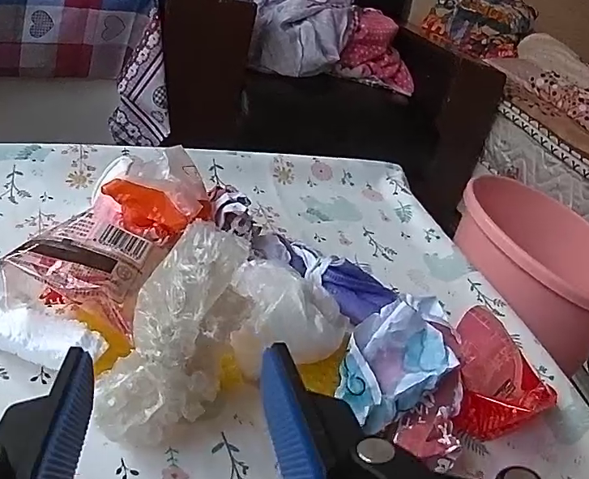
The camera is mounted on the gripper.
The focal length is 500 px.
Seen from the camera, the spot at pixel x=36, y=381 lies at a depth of 0.21 m.
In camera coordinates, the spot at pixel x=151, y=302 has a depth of 0.19 m.
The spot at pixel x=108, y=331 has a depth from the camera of 0.21 m.
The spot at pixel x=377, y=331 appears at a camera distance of 0.25 m.
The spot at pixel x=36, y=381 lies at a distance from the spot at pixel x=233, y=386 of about 0.10 m.
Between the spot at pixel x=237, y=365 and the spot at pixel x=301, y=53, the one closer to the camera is the spot at pixel x=237, y=365.
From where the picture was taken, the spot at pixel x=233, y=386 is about 0.25 m away.
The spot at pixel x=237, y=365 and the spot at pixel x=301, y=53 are 1.00 m apart.
